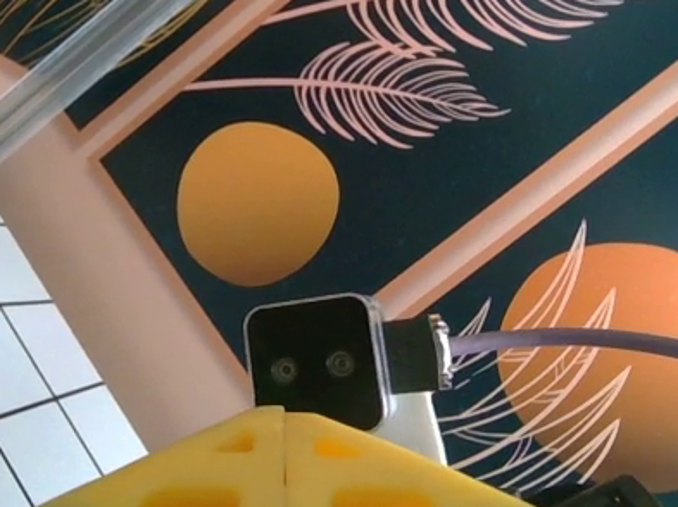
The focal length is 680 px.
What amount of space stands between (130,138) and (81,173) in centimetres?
7.0

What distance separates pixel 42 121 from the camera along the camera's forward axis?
0.756 metres

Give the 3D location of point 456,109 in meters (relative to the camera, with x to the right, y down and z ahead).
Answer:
(0.120, -0.149, 0.705)

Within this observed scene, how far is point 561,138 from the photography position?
2.269 feet

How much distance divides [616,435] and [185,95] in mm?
556

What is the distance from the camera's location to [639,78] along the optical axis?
68.4 cm

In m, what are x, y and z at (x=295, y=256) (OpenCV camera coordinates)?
(-0.046, 0.002, 0.721)

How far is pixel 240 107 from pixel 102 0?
7.55 inches

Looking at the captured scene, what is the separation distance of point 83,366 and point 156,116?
282 mm

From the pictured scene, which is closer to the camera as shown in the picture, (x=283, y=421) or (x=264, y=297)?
(x=283, y=421)

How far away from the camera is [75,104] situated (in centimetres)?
75.8

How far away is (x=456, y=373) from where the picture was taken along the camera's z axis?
69.6cm

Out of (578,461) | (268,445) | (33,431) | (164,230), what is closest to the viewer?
(268,445)

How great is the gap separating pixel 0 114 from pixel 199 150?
23.8 cm

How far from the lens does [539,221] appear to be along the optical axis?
69.2 cm

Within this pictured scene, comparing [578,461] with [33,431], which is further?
[578,461]

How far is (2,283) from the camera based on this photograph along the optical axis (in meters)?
0.622

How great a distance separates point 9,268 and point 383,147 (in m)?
0.398

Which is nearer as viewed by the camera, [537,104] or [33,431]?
[33,431]

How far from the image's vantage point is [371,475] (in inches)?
2.97

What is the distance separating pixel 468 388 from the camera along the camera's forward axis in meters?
0.694

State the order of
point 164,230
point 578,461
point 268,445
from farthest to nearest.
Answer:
point 164,230 → point 578,461 → point 268,445

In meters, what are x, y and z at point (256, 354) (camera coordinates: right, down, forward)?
(-0.026, 0.031, 0.217)
